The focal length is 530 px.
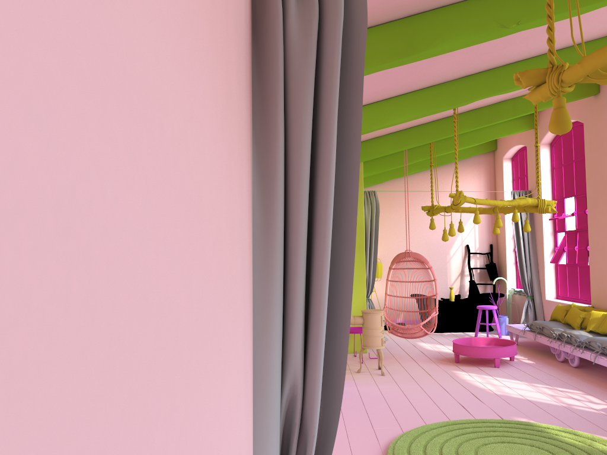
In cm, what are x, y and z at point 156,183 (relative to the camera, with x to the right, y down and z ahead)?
(-17, -6, 60)

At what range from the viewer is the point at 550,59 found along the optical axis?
8.69ft

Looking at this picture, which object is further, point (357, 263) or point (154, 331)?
point (357, 263)

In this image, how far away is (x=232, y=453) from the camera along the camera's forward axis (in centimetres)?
114

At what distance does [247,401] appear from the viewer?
1460 millimetres

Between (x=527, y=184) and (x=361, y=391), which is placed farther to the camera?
(x=527, y=184)

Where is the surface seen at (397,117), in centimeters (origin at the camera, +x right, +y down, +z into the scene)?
(99, -123, 555)

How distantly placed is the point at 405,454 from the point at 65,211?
13.5 feet

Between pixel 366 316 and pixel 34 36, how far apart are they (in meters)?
6.81

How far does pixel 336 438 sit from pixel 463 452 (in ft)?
3.53

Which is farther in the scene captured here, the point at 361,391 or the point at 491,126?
the point at 491,126

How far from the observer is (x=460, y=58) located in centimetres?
485

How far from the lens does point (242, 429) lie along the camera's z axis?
1.33 m

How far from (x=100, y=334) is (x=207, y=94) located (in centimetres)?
61

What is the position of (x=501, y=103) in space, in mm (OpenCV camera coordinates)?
(2856, -1882, 7593)

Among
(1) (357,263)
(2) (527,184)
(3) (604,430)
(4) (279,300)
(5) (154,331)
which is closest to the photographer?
(5) (154,331)

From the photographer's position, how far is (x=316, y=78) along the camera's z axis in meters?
1.80

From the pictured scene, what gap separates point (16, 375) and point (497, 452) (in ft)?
14.3

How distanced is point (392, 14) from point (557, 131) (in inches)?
58.4

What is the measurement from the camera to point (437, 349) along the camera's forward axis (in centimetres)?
858

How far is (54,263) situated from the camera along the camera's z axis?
35cm

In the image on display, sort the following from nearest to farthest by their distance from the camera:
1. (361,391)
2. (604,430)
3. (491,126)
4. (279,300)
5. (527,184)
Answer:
(279,300) → (604,430) → (361,391) → (491,126) → (527,184)

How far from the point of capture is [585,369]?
6.96 meters
